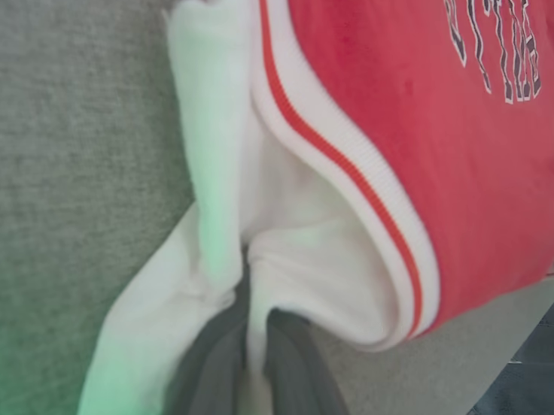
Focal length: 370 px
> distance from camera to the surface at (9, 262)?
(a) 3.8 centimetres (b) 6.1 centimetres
(b) 6.1 centimetres
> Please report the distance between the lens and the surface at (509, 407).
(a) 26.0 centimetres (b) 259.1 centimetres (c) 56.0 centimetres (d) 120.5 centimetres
(c) 56.0 centimetres
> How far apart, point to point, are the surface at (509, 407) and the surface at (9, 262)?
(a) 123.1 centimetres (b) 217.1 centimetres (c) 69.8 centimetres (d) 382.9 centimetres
(c) 69.8 centimetres
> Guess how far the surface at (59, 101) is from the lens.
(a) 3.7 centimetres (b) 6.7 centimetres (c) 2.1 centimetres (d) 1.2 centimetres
(b) 6.7 centimetres
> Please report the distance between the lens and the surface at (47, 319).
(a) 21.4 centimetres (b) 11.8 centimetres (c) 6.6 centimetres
(c) 6.6 centimetres
